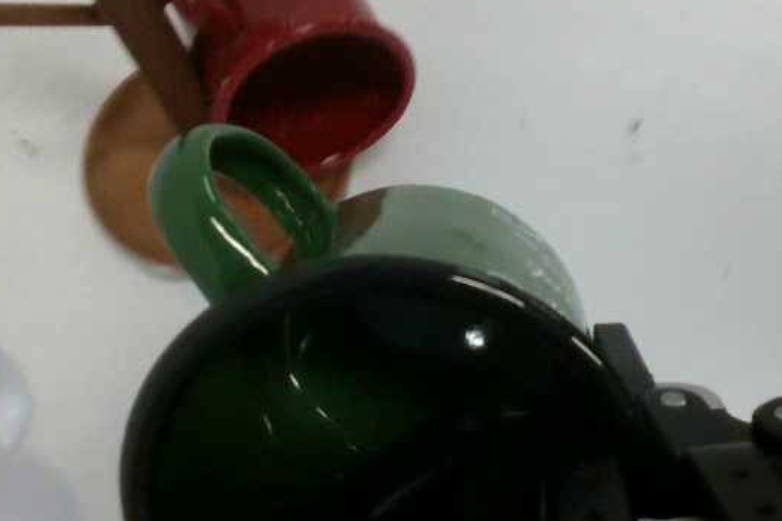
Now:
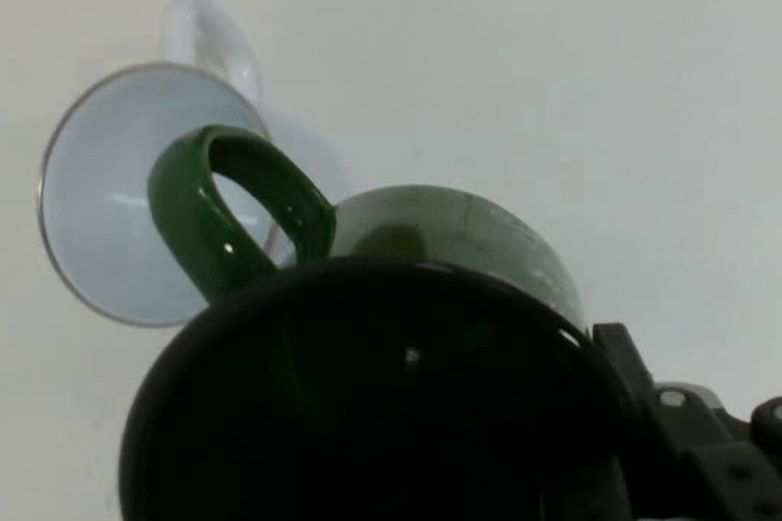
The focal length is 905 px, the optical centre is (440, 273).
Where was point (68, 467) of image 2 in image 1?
out of view
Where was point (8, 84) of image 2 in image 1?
out of view
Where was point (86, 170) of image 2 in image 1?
out of view
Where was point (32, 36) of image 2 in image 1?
out of view
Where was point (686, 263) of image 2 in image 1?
out of view
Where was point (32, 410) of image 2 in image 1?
out of view
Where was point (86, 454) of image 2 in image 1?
out of view
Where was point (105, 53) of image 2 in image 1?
out of view
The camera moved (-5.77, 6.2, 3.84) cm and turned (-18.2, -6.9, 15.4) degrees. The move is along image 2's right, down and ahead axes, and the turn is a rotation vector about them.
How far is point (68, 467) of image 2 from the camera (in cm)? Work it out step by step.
Same point in image 1: out of view, so can't triangulate
Estimated depth ≈ 47.4 cm
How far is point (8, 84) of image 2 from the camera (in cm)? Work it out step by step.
Same point in image 1: out of view, so can't triangulate
Estimated depth ≈ 48.8 cm
